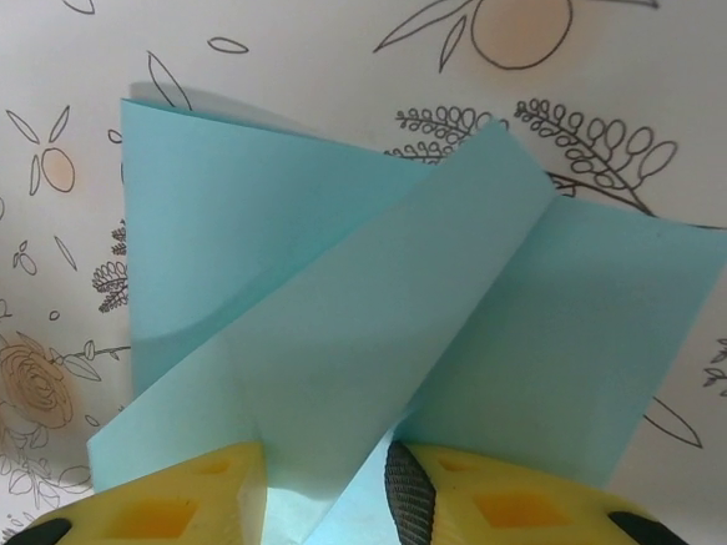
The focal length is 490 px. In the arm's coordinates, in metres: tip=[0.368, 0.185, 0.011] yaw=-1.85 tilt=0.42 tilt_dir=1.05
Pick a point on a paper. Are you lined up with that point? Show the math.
Paper: at (307, 363)
Going straight down, the gripper lands at: (337, 460)
Offset right in the picture ≈ -0.005 m
Offset up in the picture ≈ 0.020 m
Picture right, in the arm's axes = (cos(yaw), sin(yaw)) = (cos(-1.85), sin(-1.85)) = (-0.276, -0.961)
Picture up, in the arm's axes = (-sin(yaw), cos(yaw)) = (0.961, -0.276)
Move = offset right * picture right + offset up * picture up = -0.005 * (-0.276, -0.961) + 0.020 * (0.961, -0.276) = (0.021, -0.001) m
Target = tip + move = (0.368, 0.185) + (0.021, -0.001) = (0.389, 0.184) m
Length of the move = sqrt(0.021^2 + (-0.001)^2) = 0.021 m
Lined up (within 0.02 m)? 0.021 >= 0.02, so no
